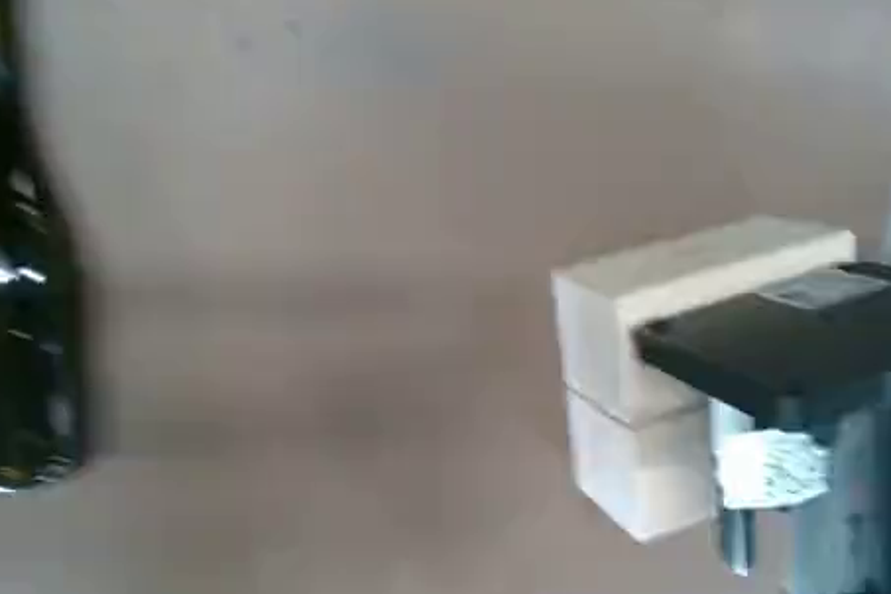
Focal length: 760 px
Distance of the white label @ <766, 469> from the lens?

17 inches

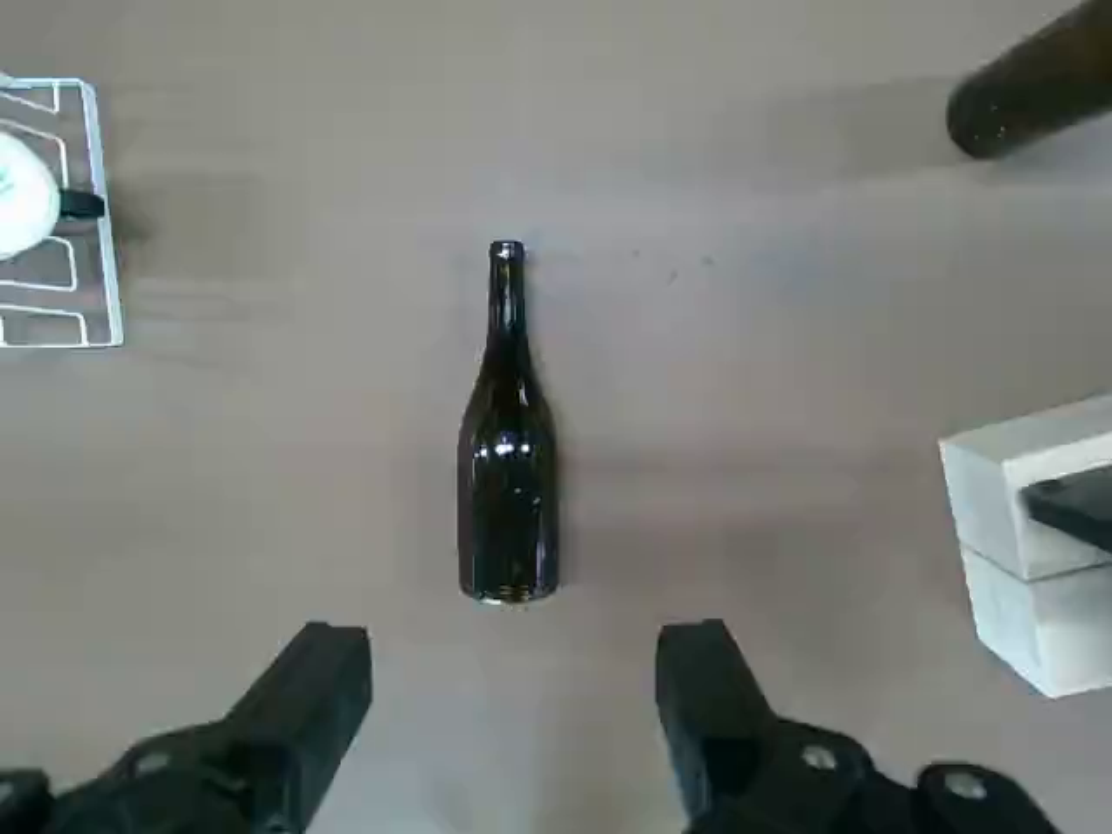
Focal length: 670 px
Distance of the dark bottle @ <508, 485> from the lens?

21 inches

